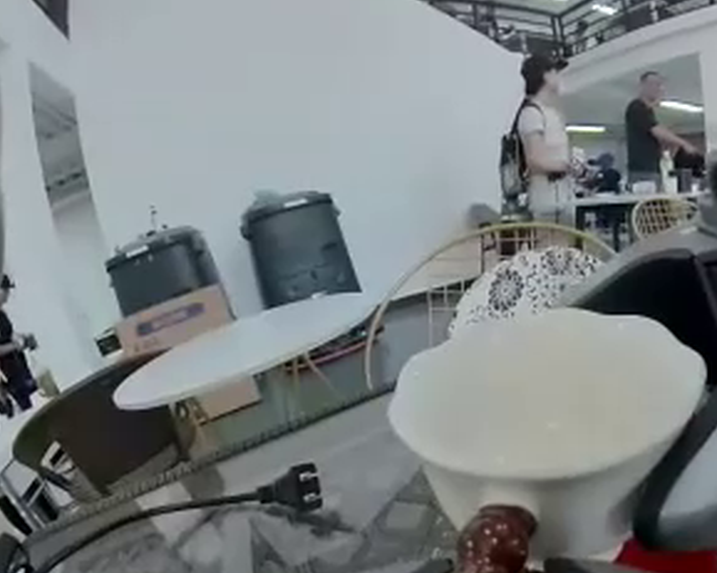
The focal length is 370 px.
From the camera's point of view, is the spot at pixel <485, 244> or the spot at pixel <626, 318> farther away?
Answer:
The spot at pixel <485, 244>
What distance is the spot at pixel <465, 100> from the camera at?
Answer:
3.22 m
Along the viewing direction, how far away is the spot at pixel <579, 115>?
Answer:
5.27 m
How far is the spot at pixel <269, 269> away from the spot at pixel <628, 457>?
Answer:
2.38 m
Is the camera closer to the spot at pixel <628, 457> than to the spot at pixel <427, 410>? Yes or no?
Answer:
Yes
How far off is the spot at pixel <269, 269> from whoever took this picture?
Answer:
2.37 m
